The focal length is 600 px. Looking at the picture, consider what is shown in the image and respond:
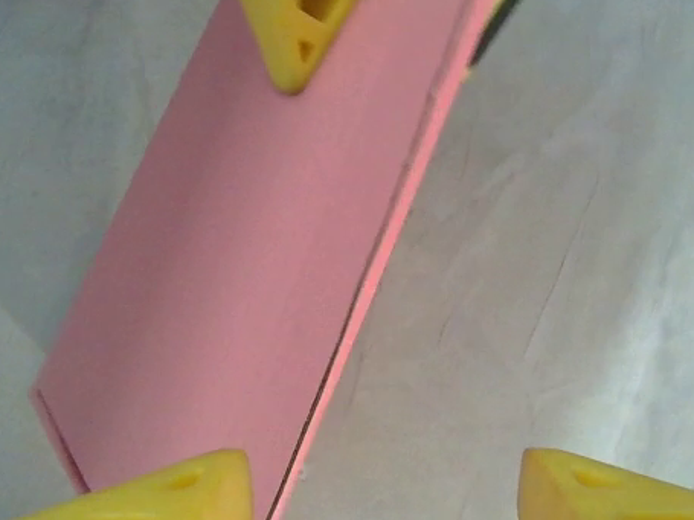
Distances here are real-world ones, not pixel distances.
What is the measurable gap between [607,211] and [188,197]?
0.657ft

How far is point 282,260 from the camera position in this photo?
6.04 inches

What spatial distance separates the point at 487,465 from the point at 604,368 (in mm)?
70

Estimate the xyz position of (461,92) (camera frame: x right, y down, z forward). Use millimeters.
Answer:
(59, -87, 305)

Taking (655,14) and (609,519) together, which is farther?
(655,14)

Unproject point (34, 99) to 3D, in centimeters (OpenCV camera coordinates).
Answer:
(-15.4, -7.9, 30.1)

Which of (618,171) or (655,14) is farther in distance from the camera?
(655,14)

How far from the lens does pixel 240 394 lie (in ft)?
0.50

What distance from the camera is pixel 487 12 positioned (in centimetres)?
12.4

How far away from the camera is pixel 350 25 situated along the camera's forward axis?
0.15m

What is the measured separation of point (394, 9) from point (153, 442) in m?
0.14

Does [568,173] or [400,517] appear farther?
[568,173]

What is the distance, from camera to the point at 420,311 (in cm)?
27.4

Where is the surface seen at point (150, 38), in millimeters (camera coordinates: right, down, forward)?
(-101, -114, 312)

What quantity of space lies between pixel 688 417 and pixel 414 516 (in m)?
0.13

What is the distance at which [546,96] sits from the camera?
1.000 feet

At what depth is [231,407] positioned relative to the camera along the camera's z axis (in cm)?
15.4

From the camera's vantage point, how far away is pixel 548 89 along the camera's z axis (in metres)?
0.31

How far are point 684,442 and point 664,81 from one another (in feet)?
0.61

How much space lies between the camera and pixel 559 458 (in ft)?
0.27

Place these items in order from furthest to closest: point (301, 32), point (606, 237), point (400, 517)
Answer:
point (606, 237)
point (400, 517)
point (301, 32)

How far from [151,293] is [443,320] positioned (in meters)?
0.13

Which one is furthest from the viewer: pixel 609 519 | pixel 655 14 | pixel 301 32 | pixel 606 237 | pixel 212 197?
pixel 655 14
